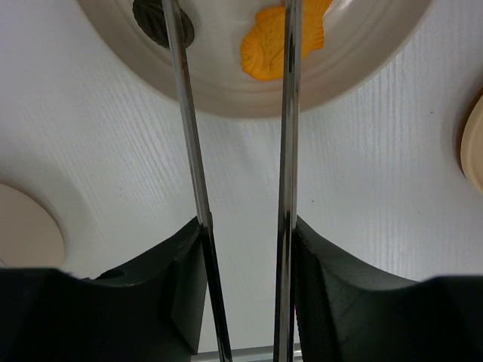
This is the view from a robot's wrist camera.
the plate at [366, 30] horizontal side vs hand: Right
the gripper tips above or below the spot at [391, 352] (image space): Above
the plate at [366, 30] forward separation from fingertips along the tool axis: 9.4 cm
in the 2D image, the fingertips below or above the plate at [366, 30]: Below
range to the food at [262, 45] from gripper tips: 9.7 cm
